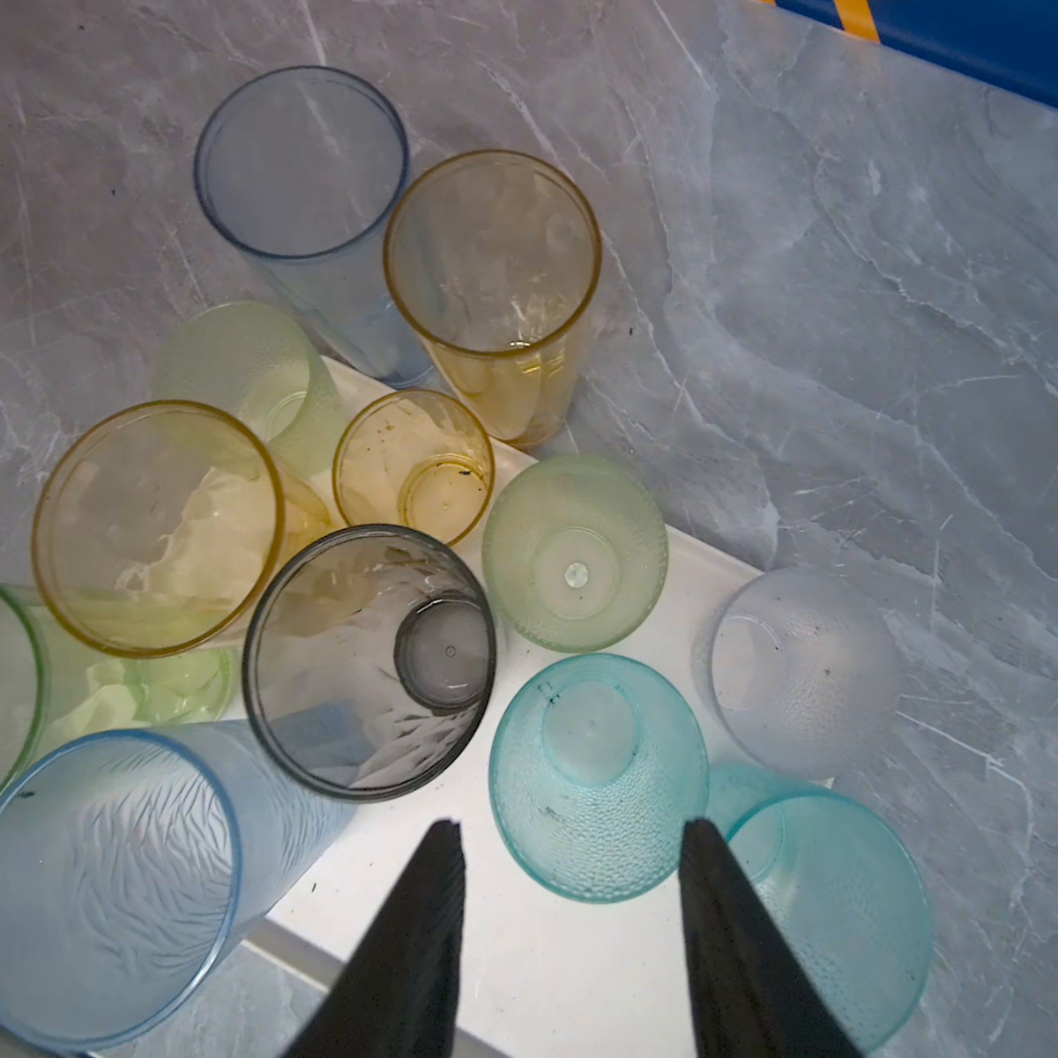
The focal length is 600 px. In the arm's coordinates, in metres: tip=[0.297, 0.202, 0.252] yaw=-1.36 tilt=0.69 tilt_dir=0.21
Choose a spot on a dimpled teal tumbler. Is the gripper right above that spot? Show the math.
Dimpled teal tumbler: pixel (599, 755)
Spot straight below the gripper: (576, 739)
Gap right in the image: about 0.009 m
Gap up in the image: about -0.006 m
Image right, in the arm's axes = (cos(yaw), sin(yaw)) = (cos(-1.36), sin(-1.36)) = (0.209, -0.978)
Image up, in the arm's axes = (-sin(yaw), cos(yaw)) = (0.978, 0.209)
Move = gap right * image right + gap up * image up = 0.009 * (0.209, -0.978) + (-0.006) * (0.978, 0.209) = (-0.004, -0.010) m
Goal = tip + move = (0.297, 0.202) + (-0.004, -0.010) = (0.293, 0.192) m
Length of the move = sqrt((-0.004)^2 + (-0.010)^2) = 0.011 m
Lined up (within 0.02 m)? 0.011 < 0.02, so yes
